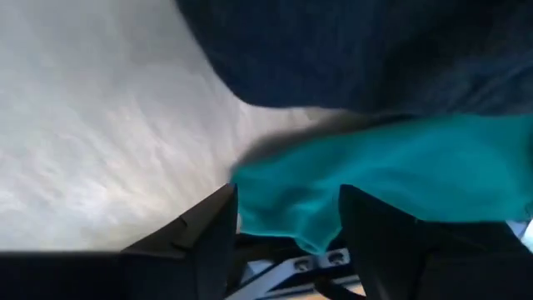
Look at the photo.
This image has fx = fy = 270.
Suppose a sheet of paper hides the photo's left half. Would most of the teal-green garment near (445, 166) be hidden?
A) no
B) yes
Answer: A
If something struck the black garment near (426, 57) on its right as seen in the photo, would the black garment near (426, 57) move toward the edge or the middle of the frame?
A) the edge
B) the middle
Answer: B
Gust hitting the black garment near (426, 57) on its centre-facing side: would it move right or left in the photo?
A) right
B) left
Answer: A
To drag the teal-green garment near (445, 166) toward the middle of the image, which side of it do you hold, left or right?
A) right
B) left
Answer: B
